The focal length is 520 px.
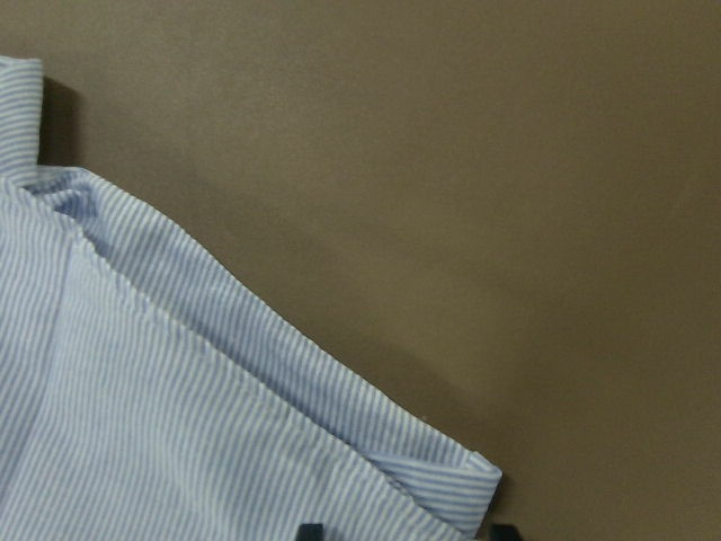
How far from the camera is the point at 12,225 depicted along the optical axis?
0.174 m

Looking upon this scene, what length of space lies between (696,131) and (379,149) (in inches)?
3.91

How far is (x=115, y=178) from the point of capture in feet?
0.629

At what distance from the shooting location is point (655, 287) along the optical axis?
0.160m

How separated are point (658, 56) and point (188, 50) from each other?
0.160m

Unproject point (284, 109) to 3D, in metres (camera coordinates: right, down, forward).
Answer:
(-0.027, -0.056, 0.183)

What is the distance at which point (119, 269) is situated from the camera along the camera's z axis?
17.7 centimetres

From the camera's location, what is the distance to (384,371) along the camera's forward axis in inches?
6.73

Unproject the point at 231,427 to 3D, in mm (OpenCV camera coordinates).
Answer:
(-39, 48, 157)

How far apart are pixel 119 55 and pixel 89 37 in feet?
0.051

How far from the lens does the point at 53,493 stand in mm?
172

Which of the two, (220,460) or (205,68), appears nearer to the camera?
(220,460)

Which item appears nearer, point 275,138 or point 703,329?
point 703,329

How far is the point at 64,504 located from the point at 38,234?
0.293 ft

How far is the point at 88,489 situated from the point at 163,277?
0.240ft

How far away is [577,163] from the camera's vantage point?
0.166 metres

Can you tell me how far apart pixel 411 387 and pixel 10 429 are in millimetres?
134

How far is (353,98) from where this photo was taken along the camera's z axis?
0.180 m

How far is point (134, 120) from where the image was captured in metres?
0.192

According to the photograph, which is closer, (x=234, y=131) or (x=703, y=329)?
(x=703, y=329)

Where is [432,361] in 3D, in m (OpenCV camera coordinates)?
(0.023, 0.030, 0.169)
